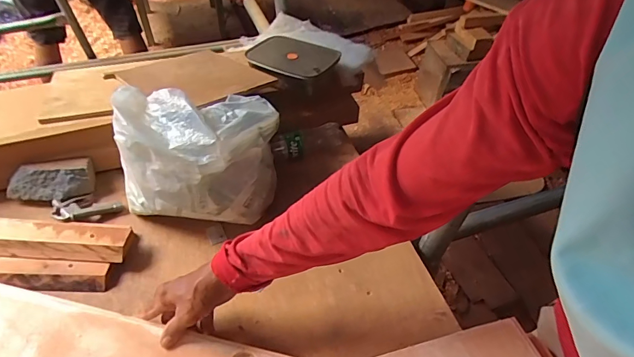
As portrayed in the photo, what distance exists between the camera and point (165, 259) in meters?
0.672

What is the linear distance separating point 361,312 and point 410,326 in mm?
76

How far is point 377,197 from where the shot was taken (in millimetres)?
407

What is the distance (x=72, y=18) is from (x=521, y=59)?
1282 millimetres

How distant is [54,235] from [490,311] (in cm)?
135.2

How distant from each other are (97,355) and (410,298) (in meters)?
0.449

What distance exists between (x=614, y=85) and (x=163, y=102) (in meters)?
0.613

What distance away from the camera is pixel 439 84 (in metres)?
1.971

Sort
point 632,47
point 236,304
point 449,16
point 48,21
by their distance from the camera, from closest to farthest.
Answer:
point 632,47
point 236,304
point 48,21
point 449,16

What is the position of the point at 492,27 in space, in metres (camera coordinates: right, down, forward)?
(0.841, -0.721, 1.893)

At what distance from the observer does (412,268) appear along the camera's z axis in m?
0.646

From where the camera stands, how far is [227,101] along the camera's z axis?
0.705 metres

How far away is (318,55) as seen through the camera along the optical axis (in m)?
0.817

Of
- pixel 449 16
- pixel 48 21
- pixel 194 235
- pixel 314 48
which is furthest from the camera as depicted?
pixel 449 16

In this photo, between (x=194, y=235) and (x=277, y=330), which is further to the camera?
(x=194, y=235)

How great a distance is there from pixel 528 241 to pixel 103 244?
1476 mm

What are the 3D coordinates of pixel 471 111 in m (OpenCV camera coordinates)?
(0.119, -0.052, 0.304)

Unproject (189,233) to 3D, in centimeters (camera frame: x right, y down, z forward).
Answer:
(-22.5, 9.7, 70.8)

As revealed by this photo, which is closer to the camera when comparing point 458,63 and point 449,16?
point 458,63

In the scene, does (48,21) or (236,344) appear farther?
(48,21)

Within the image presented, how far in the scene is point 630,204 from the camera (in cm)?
18.5

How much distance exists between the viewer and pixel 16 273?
631 millimetres

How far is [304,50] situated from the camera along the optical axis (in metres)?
0.853
